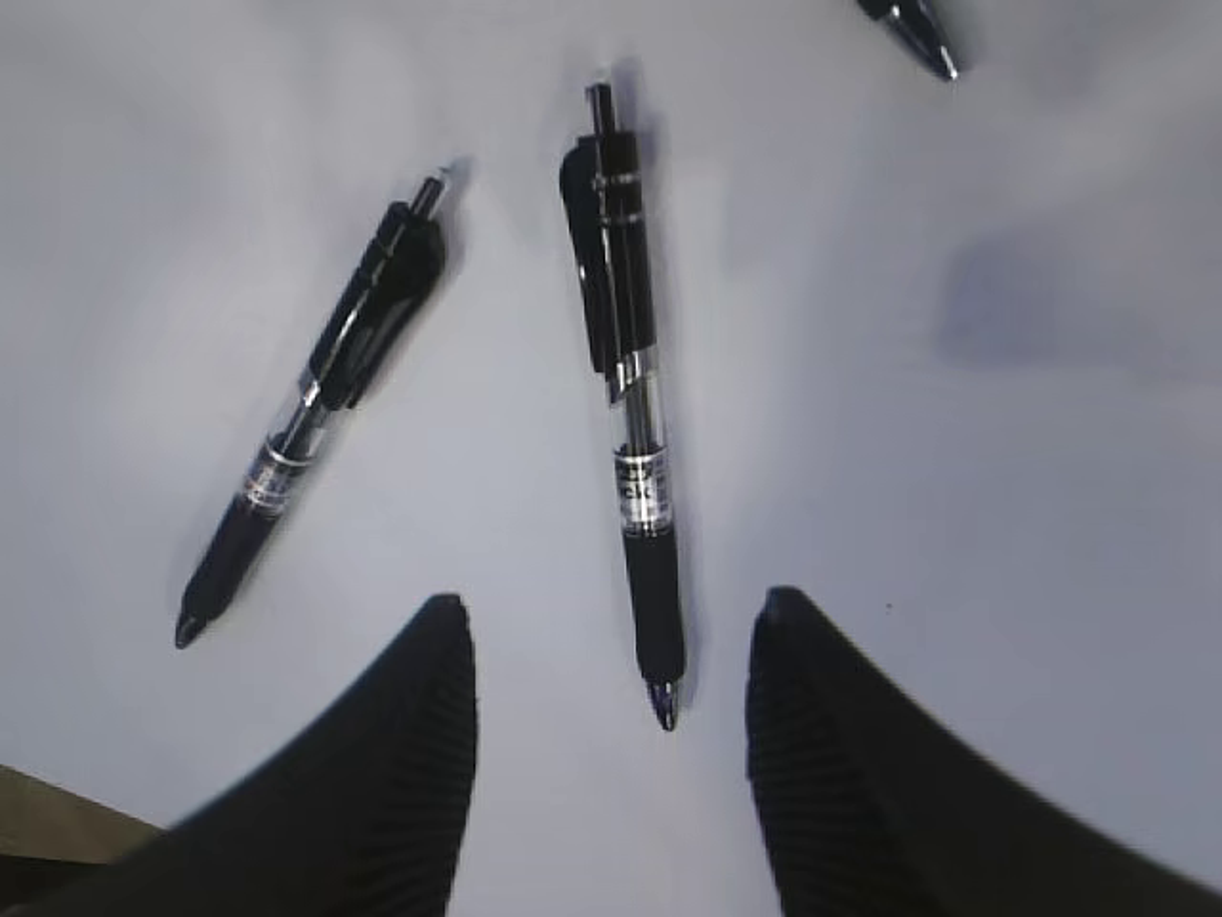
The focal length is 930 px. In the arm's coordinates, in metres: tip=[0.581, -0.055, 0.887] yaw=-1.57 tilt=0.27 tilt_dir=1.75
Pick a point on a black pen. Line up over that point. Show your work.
Black pen: pixel (923, 37)
Spot straight below the gripper: (707, 357)
Offset right in the image ≈ 0.034 m
Offset up in the image ≈ 0.063 m
Image right, in the arm's axes = (cos(yaw), sin(yaw)) = (cos(-1.57), sin(-1.57)) = (0.001, -1.000)
Image up, in the arm's axes = (-sin(yaw), cos(yaw)) = (1.000, 0.001)
Move = offset right · image right + offset up · image up = 0.034 · (0.001, -1.000) + 0.063 · (1.000, 0.001) = (0.063, -0.034) m
Goal = tip + move = (0.581, -0.055) + (0.063, -0.034) = (0.644, -0.089) m
Distance to move = √(0.063² + (-0.034)²) = 0.072 m
Already lined up (within 0.02 m)? 0.072 ≥ 0.02, so no
